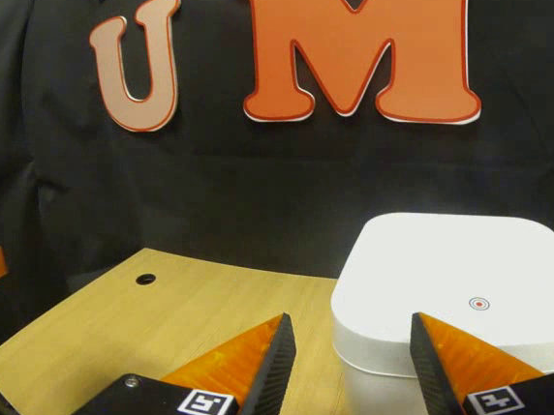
Is point (141, 365) more than 1000 mm from where the picture was taken? (yes/no)
=> no
dist point (227, 18) to point (83, 161)?
=> My estimate is 541 mm.
Are the camera and point (345, 206) separated by more than 300 mm? (yes/no)
=> yes
Estimate how far from the lens point (83, 161) is.
=> 677 mm or so.
How far is point (141, 365) away from point (428, 343)?
=> ~524 mm
Camera-to-point (428, 343) range?
=> Roughly 109 mm from the viewpoint.
Looking at this photo, what's the depth of point (526, 357)?
=> 122 mm or so.
In three-dimensional space, how far apart are point (526, 357) and point (345, 206)?
=> It's about 408 mm.
